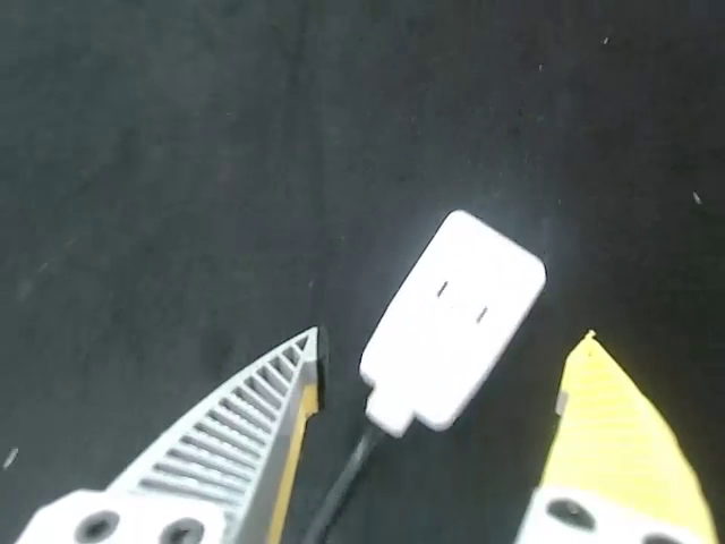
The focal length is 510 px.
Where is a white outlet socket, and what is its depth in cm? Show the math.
Location: (453, 319)
Opposite edges: (382, 428), (504, 237)
Apparent span = sqrt((504 - 382)**2 + (428 - 237)**2) = 227 px
Physical span ~ 6.1 cm
Distance = focal length * physical span / apparent span = 510 * 6.1 / 227 = 13.7 cm
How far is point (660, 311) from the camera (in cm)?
15.2
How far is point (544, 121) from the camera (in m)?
0.161
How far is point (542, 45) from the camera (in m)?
0.164
